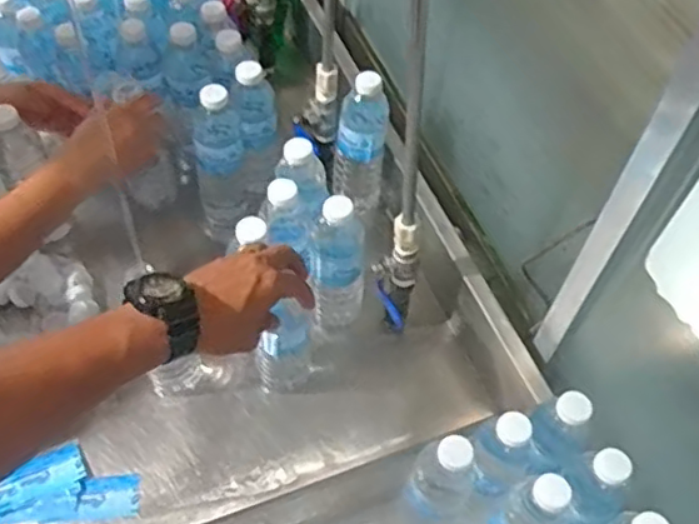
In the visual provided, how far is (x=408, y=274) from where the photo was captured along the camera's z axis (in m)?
0.827

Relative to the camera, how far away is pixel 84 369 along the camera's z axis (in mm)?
520

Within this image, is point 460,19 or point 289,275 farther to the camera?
point 460,19

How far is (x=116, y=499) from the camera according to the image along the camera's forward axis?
781mm

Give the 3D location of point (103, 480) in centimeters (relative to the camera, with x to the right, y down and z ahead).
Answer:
(-26.5, 23.5, 79.1)

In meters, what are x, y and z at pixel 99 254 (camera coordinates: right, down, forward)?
(-0.339, -0.010, 0.998)

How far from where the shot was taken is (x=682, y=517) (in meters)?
0.664

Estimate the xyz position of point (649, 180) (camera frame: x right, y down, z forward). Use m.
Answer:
(0.233, -0.063, 0.581)

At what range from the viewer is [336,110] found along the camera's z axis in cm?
93.4

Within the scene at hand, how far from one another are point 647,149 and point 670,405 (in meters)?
0.258

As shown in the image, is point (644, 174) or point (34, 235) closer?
point (644, 174)

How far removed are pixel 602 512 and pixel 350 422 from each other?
0.954ft

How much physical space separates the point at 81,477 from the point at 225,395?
175 mm

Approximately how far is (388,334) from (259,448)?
206mm

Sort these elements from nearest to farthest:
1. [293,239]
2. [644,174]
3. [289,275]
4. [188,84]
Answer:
[644,174] < [289,275] < [293,239] < [188,84]

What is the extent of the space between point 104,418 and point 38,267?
212 millimetres

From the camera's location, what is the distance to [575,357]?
76.0cm

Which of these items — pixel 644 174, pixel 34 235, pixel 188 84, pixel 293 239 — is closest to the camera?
pixel 644 174

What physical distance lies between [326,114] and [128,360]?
1.615 ft

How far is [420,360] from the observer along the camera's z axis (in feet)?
2.931

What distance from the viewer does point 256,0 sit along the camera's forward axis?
1048mm

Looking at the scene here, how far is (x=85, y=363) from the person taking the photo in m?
0.520

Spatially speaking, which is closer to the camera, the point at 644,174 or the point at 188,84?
the point at 644,174
